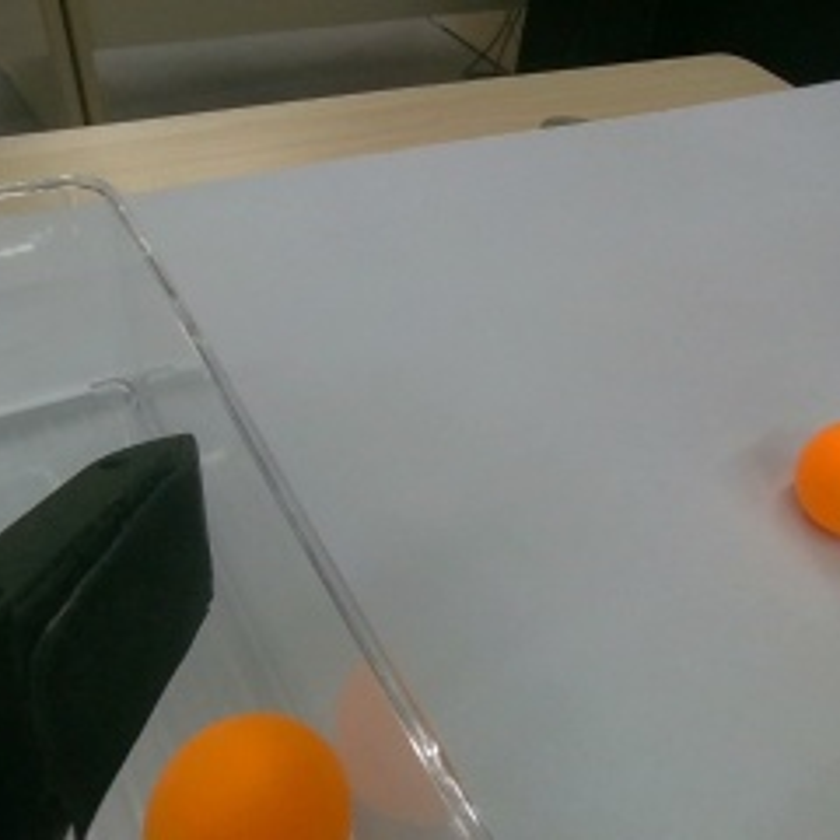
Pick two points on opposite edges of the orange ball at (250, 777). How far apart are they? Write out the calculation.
Real span ≈ 3.8 cm
Endpoints: (159, 777), (348, 777)
Apparent span = 348 - 159 = 189 px
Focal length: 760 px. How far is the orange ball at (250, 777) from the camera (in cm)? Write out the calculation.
Depth = focal length · real span / apparent span = 760 · 3.8 / 189 = 15.3 cm
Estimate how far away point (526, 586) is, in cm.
23.2
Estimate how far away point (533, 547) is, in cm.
24.3
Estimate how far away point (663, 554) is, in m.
0.249
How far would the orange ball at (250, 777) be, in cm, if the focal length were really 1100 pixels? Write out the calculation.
Depth = focal length · real span / apparent span = 1100 · 3.8 / 189 = 22.1 cm
